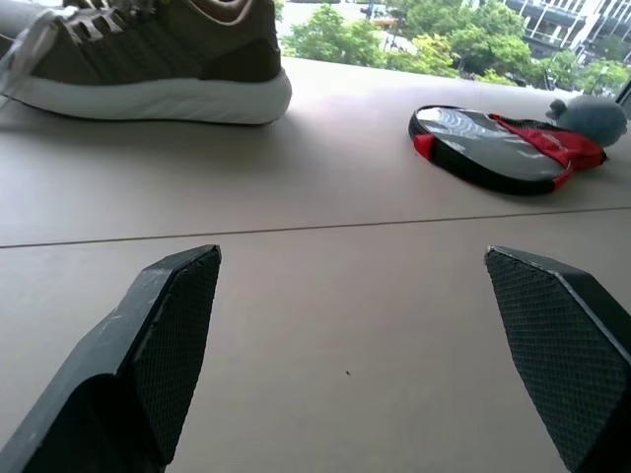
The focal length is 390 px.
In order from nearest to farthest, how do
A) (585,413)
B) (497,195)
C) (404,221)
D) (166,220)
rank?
(585,413) < (166,220) < (404,221) < (497,195)

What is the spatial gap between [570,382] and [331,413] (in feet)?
0.363

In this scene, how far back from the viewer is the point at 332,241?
0.255 metres

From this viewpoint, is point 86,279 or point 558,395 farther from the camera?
point 86,279

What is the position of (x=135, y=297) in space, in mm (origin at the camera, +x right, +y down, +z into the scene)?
(-33, 11, 71)

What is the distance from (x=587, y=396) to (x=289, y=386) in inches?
4.80

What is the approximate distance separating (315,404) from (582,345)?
0.118m

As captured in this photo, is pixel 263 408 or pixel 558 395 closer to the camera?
pixel 558 395

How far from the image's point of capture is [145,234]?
0.219 meters

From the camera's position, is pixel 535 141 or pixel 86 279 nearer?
pixel 86 279

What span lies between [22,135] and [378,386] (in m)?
0.286

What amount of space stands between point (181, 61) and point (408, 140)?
257 mm

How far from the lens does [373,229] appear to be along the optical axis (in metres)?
0.278

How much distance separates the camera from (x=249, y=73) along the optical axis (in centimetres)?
31.3

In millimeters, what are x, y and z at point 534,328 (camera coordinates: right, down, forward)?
(45, 19, 80)

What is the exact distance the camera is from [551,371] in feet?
0.244

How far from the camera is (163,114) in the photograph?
29.9 centimetres

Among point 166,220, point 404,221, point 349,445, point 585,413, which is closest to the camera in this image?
point 585,413

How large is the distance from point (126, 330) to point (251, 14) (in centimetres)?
30.5

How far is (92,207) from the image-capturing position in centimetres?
22.6

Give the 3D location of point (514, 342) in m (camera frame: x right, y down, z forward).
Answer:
(0.046, 0.024, 0.090)

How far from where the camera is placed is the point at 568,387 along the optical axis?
0.069 meters

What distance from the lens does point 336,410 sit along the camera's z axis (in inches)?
6.41
